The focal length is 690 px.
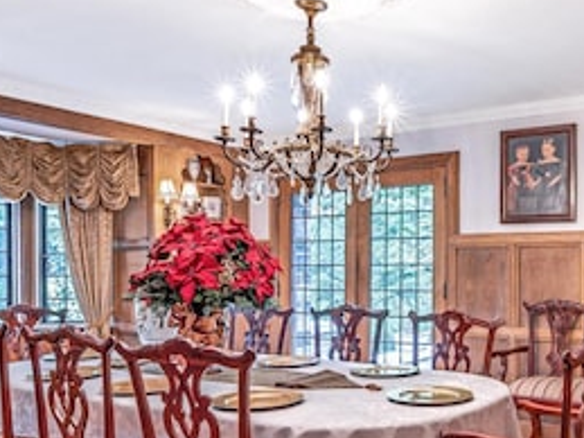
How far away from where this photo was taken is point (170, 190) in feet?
19.6

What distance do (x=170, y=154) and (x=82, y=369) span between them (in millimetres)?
2834

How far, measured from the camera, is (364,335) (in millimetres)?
5633

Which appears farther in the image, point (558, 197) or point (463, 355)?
point (558, 197)

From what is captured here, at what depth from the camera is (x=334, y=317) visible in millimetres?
4253

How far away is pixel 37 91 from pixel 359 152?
2840 millimetres

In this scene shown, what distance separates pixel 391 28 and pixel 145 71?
171cm

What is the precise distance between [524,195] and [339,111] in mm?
1559

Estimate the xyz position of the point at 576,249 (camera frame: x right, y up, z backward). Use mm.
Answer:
(1971, -202, -4498)

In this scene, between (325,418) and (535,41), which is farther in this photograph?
(535,41)

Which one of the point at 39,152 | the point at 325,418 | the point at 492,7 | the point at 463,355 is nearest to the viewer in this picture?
the point at 325,418

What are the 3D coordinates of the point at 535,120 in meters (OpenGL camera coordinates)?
(1.76, 0.72, -4.80)

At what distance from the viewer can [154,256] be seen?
119 inches

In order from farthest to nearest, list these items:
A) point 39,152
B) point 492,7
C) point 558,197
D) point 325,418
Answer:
point 39,152, point 558,197, point 492,7, point 325,418

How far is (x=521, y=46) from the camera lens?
355cm

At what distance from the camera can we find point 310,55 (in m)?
2.92

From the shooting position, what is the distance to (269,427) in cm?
231

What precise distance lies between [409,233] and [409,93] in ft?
4.25

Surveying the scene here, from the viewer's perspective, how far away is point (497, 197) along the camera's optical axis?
4976mm

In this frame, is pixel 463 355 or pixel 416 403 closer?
pixel 416 403

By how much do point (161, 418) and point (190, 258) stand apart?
0.63 metres

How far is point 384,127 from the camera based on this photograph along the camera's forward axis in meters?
2.91

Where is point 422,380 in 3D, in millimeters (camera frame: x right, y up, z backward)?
(578, -712, -2955)
